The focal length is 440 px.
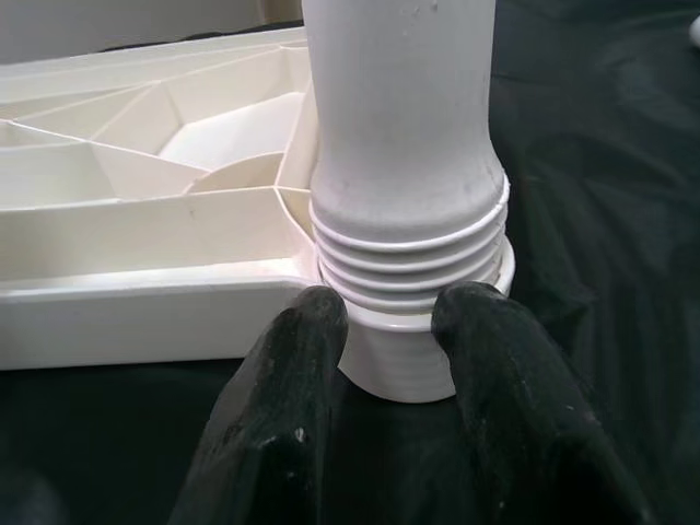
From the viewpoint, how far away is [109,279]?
14.7cm

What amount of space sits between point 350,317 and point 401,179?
3.6cm

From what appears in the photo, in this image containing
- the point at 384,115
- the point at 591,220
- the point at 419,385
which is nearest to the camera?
the point at 384,115

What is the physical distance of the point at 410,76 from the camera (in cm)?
7.8

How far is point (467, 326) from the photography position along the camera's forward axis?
0.081 meters

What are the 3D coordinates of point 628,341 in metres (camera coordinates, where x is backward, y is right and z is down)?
(-0.135, 0.084, 0.026)

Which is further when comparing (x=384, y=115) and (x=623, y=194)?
(x=623, y=194)

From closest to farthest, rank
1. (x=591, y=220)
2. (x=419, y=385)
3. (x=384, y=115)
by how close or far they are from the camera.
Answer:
(x=384, y=115)
(x=419, y=385)
(x=591, y=220)

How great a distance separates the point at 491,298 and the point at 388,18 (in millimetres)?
54

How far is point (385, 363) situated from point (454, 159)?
54mm

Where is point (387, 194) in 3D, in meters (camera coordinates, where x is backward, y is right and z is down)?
(-0.092, 0.007, -0.013)

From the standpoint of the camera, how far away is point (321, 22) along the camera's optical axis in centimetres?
8.0

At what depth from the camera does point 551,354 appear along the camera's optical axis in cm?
6.8

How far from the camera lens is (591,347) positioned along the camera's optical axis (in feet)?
0.446

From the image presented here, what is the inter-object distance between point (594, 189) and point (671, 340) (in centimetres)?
9.0

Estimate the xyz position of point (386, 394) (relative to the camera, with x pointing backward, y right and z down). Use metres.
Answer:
(-0.124, 0.009, 0.038)

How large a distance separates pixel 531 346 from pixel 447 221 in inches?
1.33

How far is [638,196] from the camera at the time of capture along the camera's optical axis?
0.630ft

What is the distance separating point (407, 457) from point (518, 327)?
0.060 meters

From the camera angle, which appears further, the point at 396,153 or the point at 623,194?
the point at 623,194

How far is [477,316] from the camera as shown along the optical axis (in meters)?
0.081

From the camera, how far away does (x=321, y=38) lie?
0.081 m
